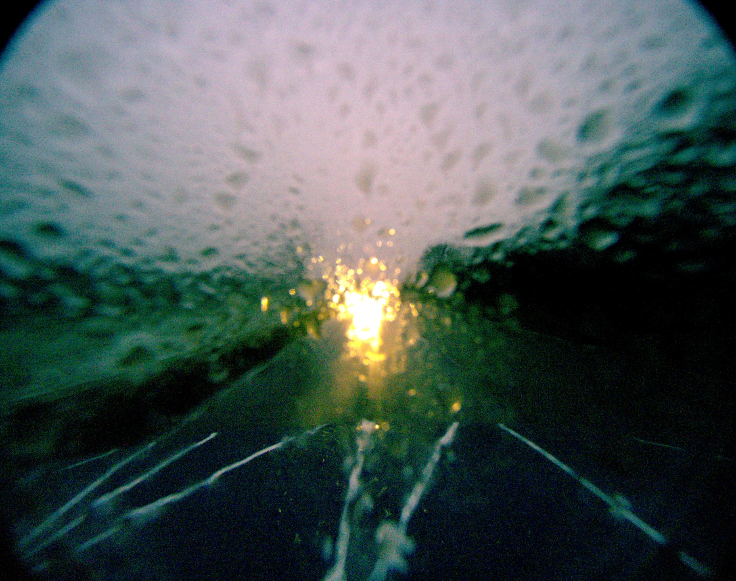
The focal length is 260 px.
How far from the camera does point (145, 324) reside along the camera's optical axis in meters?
37.7

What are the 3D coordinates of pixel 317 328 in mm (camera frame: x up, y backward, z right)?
(-1665, -12166, -2431)

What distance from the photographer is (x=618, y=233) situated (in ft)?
34.4

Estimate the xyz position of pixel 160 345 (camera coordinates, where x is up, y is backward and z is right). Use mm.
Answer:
(-4515, -22548, -18223)

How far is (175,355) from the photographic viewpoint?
18.3 m

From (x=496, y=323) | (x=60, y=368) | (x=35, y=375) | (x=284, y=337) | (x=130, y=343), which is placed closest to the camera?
(x=284, y=337)

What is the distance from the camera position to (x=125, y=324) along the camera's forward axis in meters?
37.6

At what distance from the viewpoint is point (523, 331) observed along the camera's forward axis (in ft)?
32.0

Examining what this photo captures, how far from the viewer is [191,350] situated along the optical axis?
19.9 metres

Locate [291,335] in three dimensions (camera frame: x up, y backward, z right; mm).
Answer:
(-1584, -9709, -2919)

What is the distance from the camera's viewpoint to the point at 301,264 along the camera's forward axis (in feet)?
69.7

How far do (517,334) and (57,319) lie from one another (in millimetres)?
85386

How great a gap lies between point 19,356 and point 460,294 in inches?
1480

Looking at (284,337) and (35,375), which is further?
(35,375)

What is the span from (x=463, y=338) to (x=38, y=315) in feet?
342

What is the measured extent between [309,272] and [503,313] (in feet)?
47.6

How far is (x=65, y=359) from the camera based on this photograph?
17890 millimetres

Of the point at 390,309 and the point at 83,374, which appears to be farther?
the point at 390,309

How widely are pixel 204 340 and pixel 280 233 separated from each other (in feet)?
44.8

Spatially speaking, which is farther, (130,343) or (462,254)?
(462,254)

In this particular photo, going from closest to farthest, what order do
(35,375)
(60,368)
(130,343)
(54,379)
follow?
(54,379)
(35,375)
(60,368)
(130,343)

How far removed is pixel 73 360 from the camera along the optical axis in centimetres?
1764

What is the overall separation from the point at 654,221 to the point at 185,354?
88.8 feet
